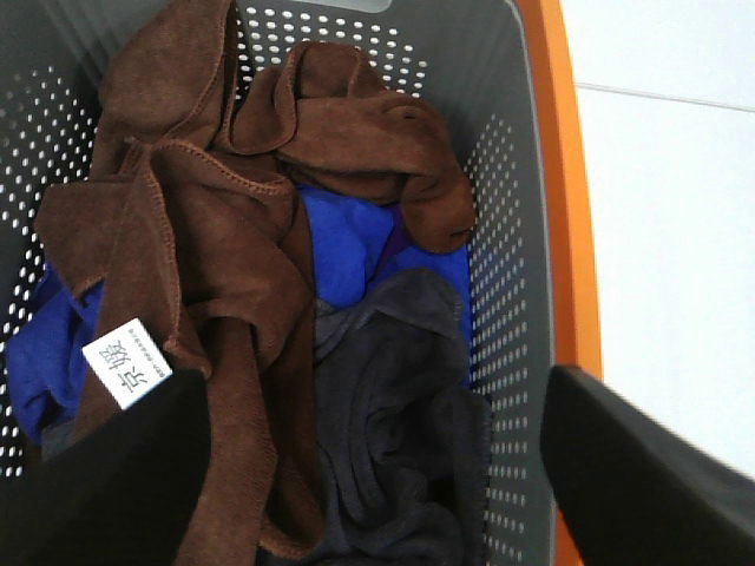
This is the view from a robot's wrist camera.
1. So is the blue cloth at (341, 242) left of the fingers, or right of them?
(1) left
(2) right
1
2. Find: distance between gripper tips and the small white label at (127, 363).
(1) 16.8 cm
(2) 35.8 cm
1
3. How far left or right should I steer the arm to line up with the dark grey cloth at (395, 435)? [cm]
1.2 cm to the right
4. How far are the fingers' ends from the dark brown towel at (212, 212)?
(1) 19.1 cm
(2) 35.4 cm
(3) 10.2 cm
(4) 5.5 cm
1
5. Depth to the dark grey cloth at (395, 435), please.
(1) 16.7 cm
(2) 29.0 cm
2
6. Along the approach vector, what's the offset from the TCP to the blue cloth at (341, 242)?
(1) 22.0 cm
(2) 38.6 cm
1
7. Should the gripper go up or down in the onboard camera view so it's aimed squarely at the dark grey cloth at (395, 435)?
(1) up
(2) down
2
